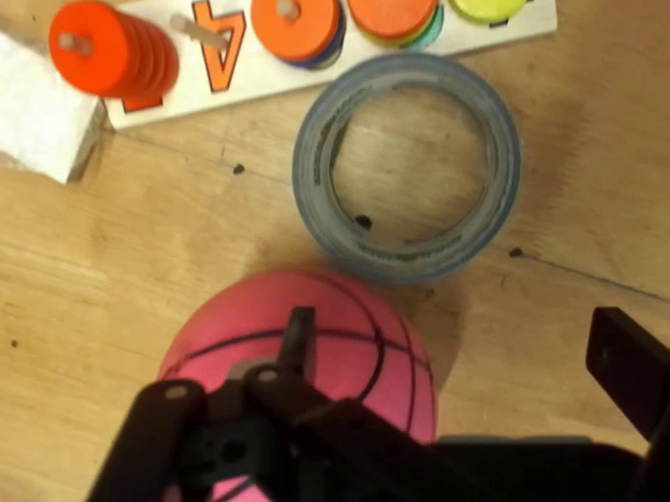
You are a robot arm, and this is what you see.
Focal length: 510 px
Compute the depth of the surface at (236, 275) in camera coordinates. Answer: 11.0 inches.
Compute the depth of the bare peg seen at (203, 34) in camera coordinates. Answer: 8.7 inches.
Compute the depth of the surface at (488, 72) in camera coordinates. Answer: 9.1 inches.
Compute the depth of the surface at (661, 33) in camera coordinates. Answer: 8.5 inches.
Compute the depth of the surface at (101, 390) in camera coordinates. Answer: 12.4 inches.
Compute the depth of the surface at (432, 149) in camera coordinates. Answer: 9.6 inches.
